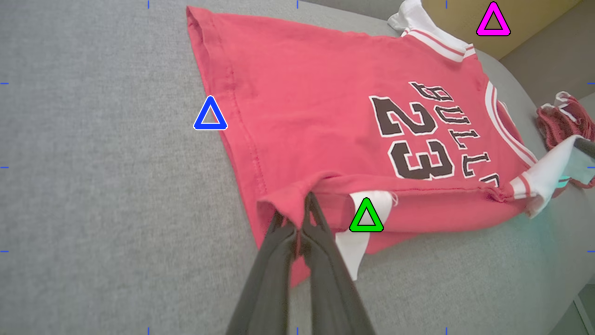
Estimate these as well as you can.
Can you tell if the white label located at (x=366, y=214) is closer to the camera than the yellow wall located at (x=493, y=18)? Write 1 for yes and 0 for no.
1
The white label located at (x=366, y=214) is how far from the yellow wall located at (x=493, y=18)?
approximately 70.7 cm
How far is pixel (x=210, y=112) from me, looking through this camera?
approximately 16.0 cm
